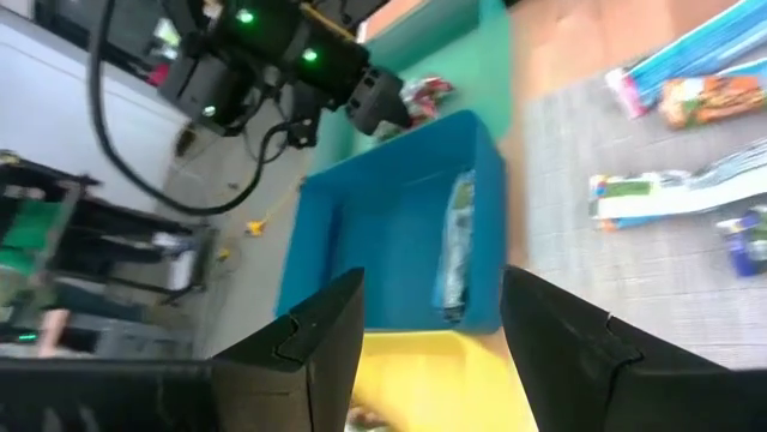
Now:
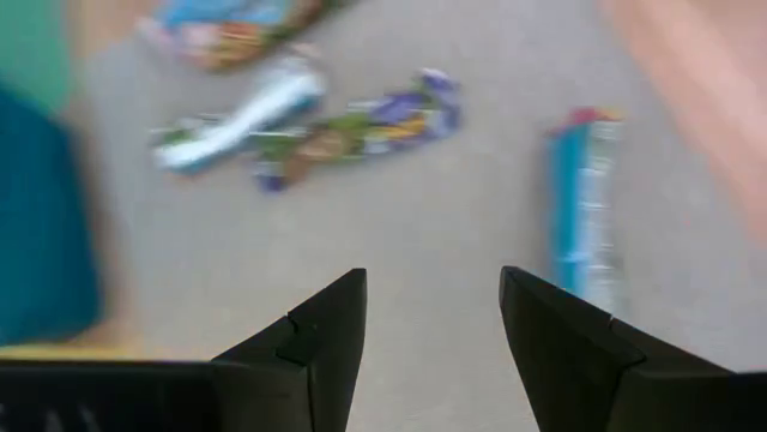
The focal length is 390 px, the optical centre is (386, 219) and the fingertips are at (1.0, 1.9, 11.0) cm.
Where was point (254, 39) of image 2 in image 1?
[751, 95]
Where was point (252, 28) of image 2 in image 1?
[750, 83]
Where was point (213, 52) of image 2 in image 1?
[691, 107]
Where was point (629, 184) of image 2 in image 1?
out of view
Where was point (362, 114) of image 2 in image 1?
out of view
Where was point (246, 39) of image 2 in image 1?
[739, 95]
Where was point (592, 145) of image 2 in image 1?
out of view
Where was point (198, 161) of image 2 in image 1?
[645, 217]
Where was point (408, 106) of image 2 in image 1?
out of view
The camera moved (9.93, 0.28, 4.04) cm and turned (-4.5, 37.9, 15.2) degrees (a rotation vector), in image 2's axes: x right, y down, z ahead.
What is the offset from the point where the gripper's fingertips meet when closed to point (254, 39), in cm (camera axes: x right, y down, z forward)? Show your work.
Same point in image 1: (751, 95)
Lens distortion: small
Without the rotation = (751, 95) rotated by (4.5, -37.9, -15.2) degrees = (393, 55)
Shift in x = 393 - 254 = 139 px
Pixels from centre = 393 - 386 = 7 px
Depth = (focal length × move right - pixels from centre × move ahead) / shift = (390 × 9.93 - 7 × 4.04) / 139 = (3872.7 - 28.28) / 139 = 3844.42 / 139 = 27.7 cm
Right of the camera ≈ -9.4 cm
Down from the camera ≈ -12.9 cm
Offset = (right, down, depth) - fingertips = (-9.4, -12.9, 27.7) - (1.0, 1.9, 11.0) = (-10.4, -14.8, 16.7) cm
Would the fingertips close on that exact spot? no
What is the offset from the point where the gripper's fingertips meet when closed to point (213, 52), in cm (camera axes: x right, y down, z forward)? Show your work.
Same point in image 1: (691, 107)
Lens distortion: small
Without the rotation = (691, 107) rotated by (4.5, -37.9, -15.2) degrees = (358, 66)
Shift in x = 358 - 213 = 145 px
Pixels from centre = 358 - 386 = -28 px
Depth = (focal length × move right - pixels from centre × move ahead) / shift = (390 × 9.93 - (-28) × 4.04) / 145 = (3872.7 - (-113.12)) / 145 = 3985.82 / 145 = 27.5 cm
Right of the camera ≈ -12.3 cm
Down from the camera ≈ -11.9 cm
Offset = (right, down, depth) - fingertips = (-12.3, -11.9, 27.5) - (1.0, 1.9, 11.0) = (-13.3, -13.8, 16.5) cm
Would the fingertips close on that exact spot? no
